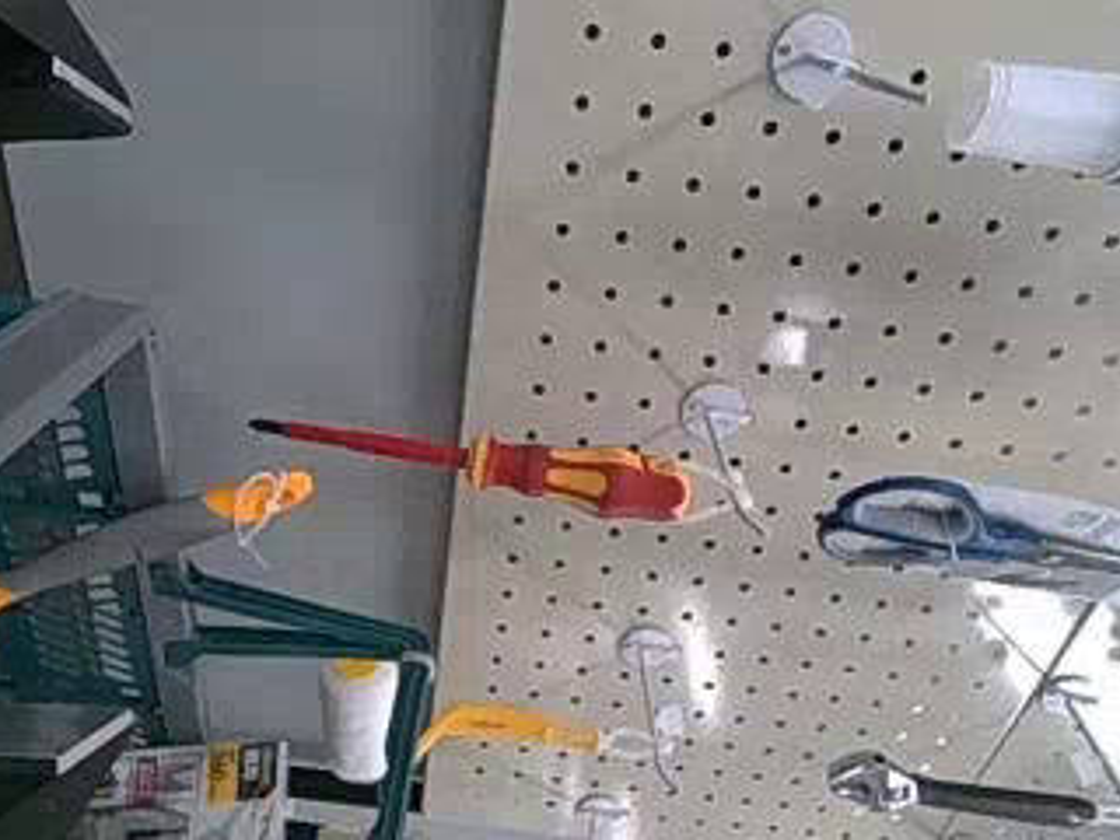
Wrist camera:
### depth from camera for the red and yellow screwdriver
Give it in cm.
34.1

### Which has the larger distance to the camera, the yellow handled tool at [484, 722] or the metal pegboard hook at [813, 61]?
yellow handled tool

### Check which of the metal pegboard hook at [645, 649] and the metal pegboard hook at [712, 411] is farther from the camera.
metal pegboard hook at [645, 649]

